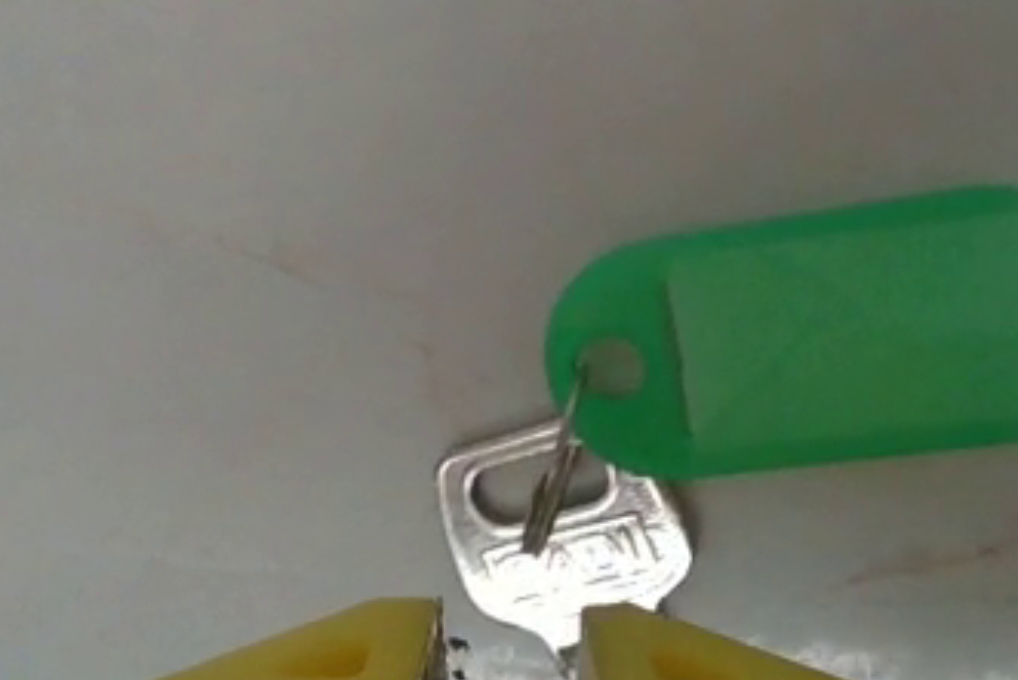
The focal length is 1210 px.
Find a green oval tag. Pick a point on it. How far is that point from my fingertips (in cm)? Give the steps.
Where the fingertips would meet: at (512, 660), depth: about 9.4 cm
Green oval tag: at (850, 324), depth: about 10.3 cm
Forward = object depth - fingertip depth = 10.3 - 9.4 = 0.9 cm
Right of the fingertips: about 2.9 cm
Down from the fingertips: about -2.5 cm
Straight-line distance = sqrt(forward^2 + right^2 + down^2) = sqrt(0.9^2 + 2.9^2 + (-2.5)^2) = 3.9 cm
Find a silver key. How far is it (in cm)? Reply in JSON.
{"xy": [567, 543], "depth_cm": 11.9}
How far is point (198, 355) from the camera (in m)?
0.13
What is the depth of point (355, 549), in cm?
12.7
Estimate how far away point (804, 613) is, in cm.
11.2
